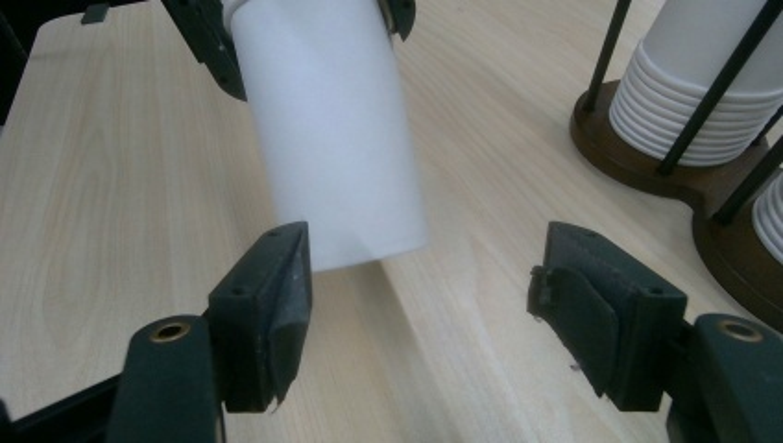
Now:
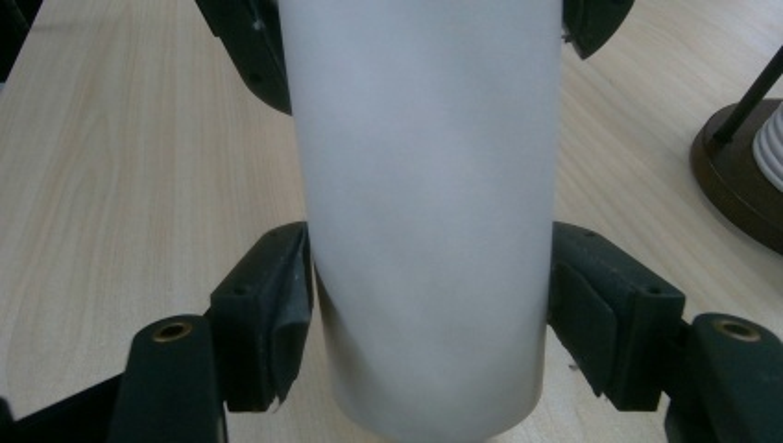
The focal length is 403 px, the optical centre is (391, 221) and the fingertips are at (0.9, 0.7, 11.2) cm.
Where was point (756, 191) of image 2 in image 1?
[612, 145]
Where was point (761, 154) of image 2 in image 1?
[613, 117]
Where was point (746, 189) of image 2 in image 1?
[606, 144]
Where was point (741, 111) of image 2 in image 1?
[594, 88]
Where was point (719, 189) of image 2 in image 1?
[588, 147]
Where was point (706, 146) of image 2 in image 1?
[576, 116]
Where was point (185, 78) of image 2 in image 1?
[167, 95]
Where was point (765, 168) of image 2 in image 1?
[616, 128]
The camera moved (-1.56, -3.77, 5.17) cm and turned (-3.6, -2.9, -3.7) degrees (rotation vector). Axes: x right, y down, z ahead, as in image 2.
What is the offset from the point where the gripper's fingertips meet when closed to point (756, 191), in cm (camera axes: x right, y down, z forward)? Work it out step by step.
Same point in image 1: (612, 145)
Lens distortion: small
With the camera's turn undone = (612, 145) rotated by (3.6, 2.9, 3.7) degrees = (648, 132)
Parallax in x = 648 - 756 = -108 px
Pixels from centre = 648 - 391 = 257 px
Depth = (focal length * move right - pixels from centre * move ahead) / parallax = (403 * (-1.56) - 257 * 5.17) / (-108) = (-628.68 - 1328.69) / (-108) = -1957.37 / (-108) = 18.1 cm
Right of the camera ≈ 16.6 cm
Down from the camera ≈ -1.4 cm
Offset = (right, down, depth) - fingertips = (16.6, -1.4, 18.1) - (0.9, 0.7, 11.2) = (15.7, -2.1, 6.9) cm
Would closing now pinch that exact spot? no
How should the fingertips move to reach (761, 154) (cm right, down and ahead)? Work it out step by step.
Same point in image 1: (613, 117)
Lens distortion: small
With the camera's turn undone = (613, 117) rotated by (3.6, 2.9, 3.7) degrees = (652, 102)
Parallax in x = 652 - 761 = -109 px
Pixels from centre = 652 - 391 = 261 px
Depth = (focal length * move right - pixels from centre * move ahead) / parallax = (403 * (-1.56) - 261 * 5.17) / (-109) = (-628.68 - 1349.37) / (-109) = -1978.05 / (-109) = 18.1 cm
Right of the camera ≈ 16.8 cm
Down from the camera ≈ -3.1 cm
Offset = (right, down, depth) - fingertips = (16.8, -3.1, 18.1) - (0.9, 0.7, 11.2) = (15.9, -3.8, 6.9) cm
Would closing now pinch that exact spot? no
